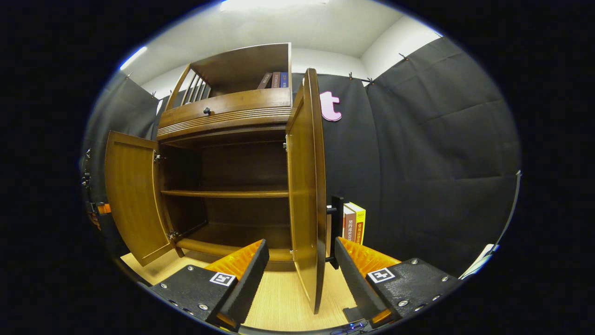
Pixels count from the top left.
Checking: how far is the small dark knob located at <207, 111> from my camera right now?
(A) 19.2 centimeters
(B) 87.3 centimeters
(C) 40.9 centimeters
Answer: (C) 40.9 centimeters
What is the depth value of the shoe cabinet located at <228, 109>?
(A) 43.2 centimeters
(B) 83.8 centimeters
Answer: (A) 43.2 centimeters
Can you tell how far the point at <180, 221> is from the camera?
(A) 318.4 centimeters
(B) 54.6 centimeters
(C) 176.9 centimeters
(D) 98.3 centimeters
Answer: (B) 54.6 centimeters
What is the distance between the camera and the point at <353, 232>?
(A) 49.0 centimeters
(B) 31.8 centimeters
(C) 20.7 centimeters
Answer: (A) 49.0 centimeters
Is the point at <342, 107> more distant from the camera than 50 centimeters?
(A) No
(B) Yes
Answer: (B) Yes
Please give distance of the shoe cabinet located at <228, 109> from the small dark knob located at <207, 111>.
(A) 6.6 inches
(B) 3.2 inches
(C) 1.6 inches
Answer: (B) 3.2 inches
